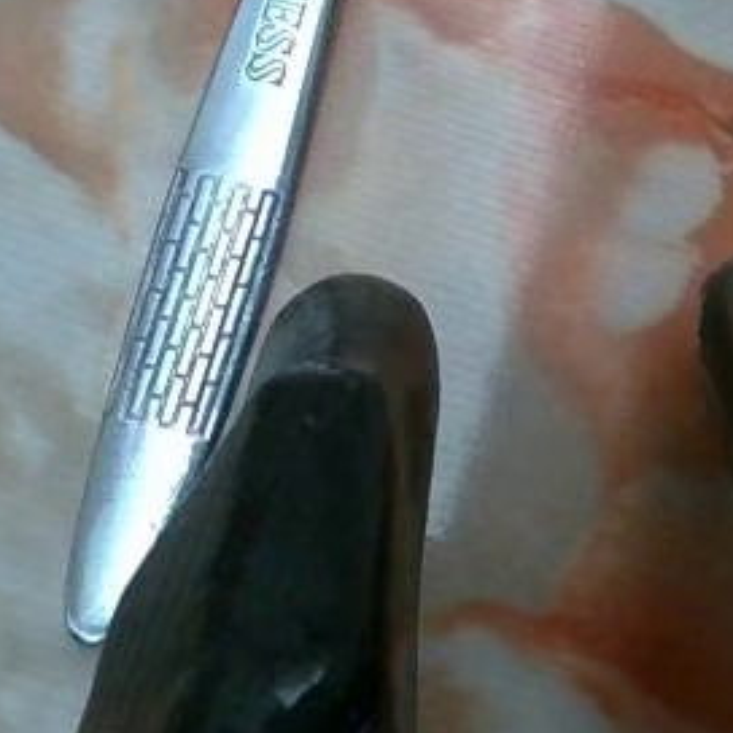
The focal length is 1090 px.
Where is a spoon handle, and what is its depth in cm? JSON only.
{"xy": [246, 152], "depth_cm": 11.8}
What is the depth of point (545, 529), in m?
0.108
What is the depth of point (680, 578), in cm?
10.3
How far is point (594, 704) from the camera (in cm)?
9.9
